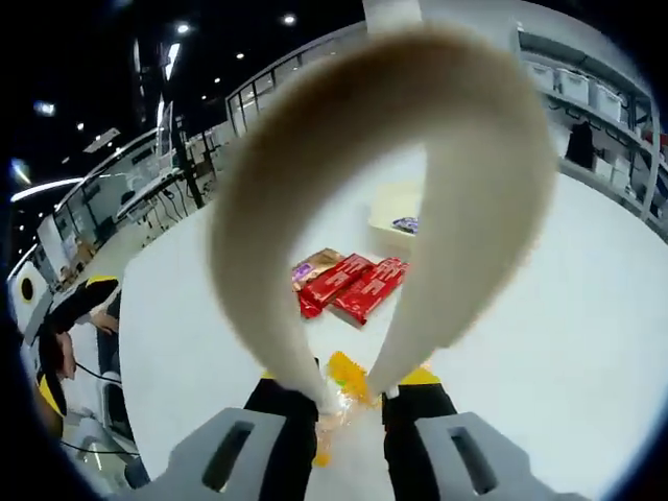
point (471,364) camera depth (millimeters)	141
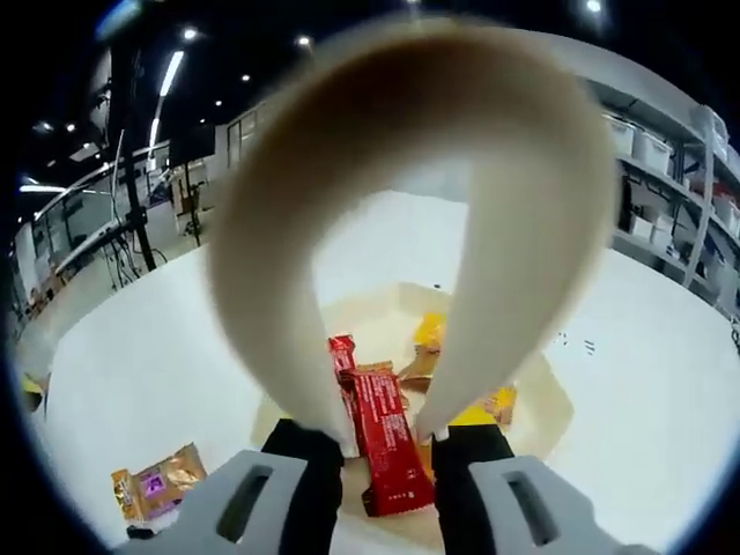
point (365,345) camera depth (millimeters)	210
